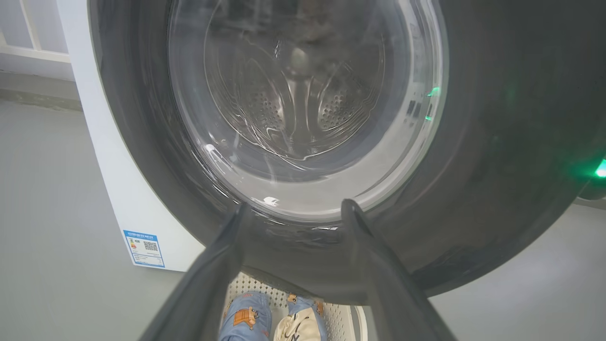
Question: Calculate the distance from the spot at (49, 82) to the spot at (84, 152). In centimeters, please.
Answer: It's about 77.5 cm.

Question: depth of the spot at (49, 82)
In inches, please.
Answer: Depth: 47.3 in.

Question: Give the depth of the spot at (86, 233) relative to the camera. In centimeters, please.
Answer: About 59.0 cm from the camera.

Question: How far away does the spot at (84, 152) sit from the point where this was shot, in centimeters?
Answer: 88.2 cm.

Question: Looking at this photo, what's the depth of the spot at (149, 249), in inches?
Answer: Close to 19.1 in.

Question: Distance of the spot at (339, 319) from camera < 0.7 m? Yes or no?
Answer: Yes

